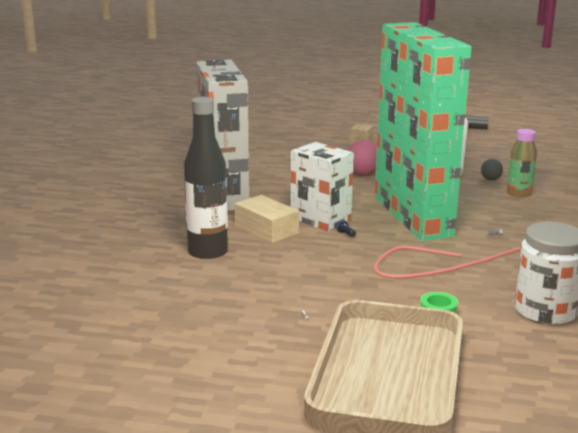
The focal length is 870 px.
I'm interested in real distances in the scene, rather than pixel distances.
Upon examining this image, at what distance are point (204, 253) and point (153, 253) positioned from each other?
8.0cm

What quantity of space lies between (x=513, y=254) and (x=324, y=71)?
1169mm

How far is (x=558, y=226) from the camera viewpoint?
1.101 meters

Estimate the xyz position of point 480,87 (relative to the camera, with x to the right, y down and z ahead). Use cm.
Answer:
(48.4, -32.6, 219.5)

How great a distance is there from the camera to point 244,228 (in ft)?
4.486

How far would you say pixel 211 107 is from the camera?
1.204 metres

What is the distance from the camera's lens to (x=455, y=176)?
130.4cm

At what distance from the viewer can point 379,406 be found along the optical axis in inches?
36.66

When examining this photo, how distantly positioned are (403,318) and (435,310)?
0.141ft

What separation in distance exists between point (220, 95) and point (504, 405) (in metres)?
0.657

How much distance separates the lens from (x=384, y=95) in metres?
1.405

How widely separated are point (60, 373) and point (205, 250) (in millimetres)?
332

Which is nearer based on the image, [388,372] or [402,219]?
[388,372]

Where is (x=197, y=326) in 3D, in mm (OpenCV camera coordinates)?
(-115, 138, 1093)

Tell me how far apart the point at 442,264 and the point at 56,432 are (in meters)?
0.605

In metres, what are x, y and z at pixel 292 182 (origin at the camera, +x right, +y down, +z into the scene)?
(0.005, -0.054, 1.384)

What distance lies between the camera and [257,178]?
1.583 meters

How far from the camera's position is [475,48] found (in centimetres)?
263.6

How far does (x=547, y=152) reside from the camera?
5.679 ft
